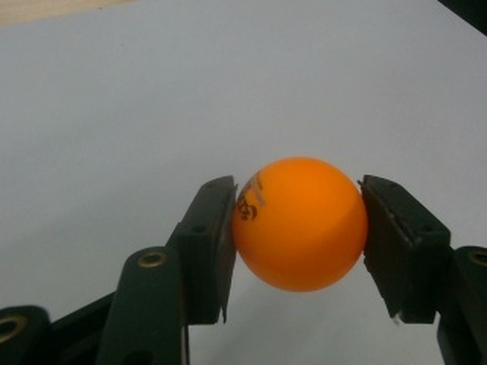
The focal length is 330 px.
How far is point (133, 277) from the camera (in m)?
0.062
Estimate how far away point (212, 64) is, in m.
0.264
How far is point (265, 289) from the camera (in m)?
0.181
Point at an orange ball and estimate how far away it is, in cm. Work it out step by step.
Location: (299, 213)
Edge pixels: (253, 177), (347, 272)
Span in the image = √((347 - 253)² + (272 - 177)²) = 134 px
Real span ≈ 3.2 cm
Depth = focal length × real span / span in the image = 330 × 3.2 / 134 = 7.9 cm
